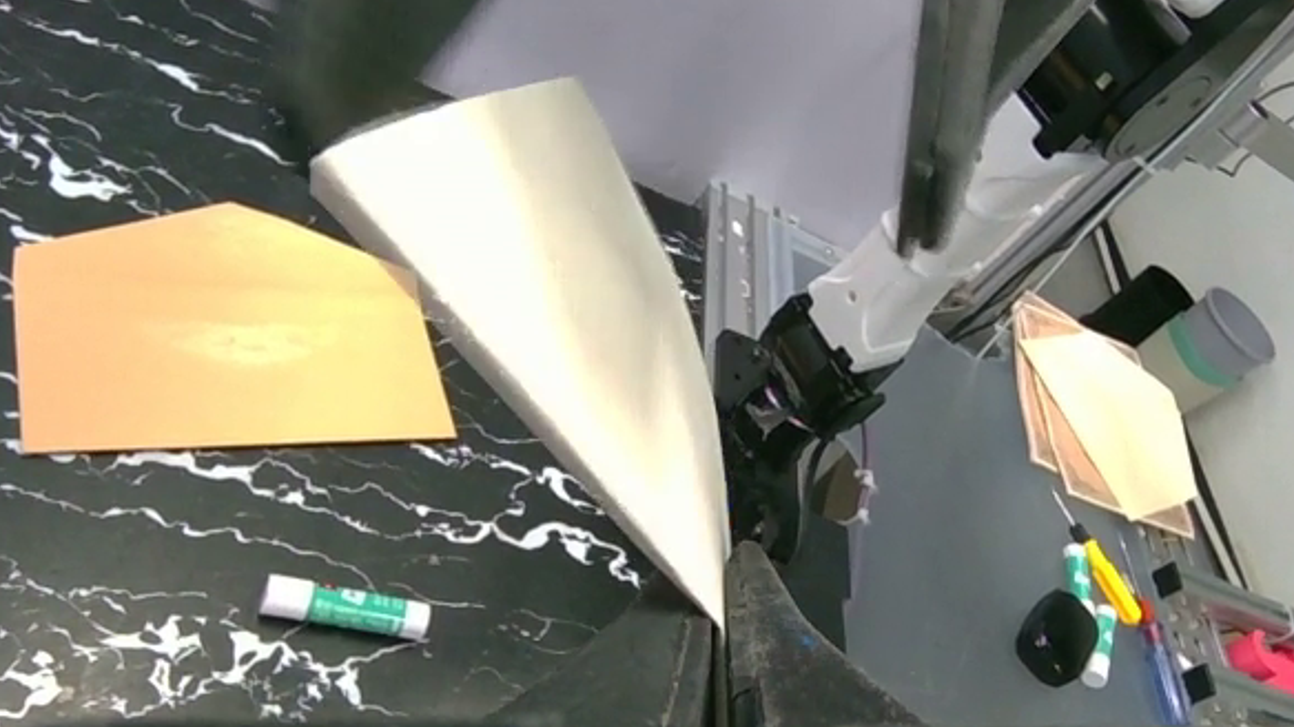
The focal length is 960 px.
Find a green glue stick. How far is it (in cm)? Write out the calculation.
Position in the image: (304, 601)
Opposite edges: (264, 594), (428, 621)
Size in the image = √((428 − 264)² + (621 − 594)²) = 166 px
True size ≈ 8.0 cm
Depth = focal length × true size ÷ size in the image = 960 × 8.0 ÷ 166 = 46.3 cm
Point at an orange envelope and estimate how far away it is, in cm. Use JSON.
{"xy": [220, 333], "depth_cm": 54.9}
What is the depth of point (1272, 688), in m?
0.910
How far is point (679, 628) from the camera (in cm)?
10.2
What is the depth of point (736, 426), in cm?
71.1
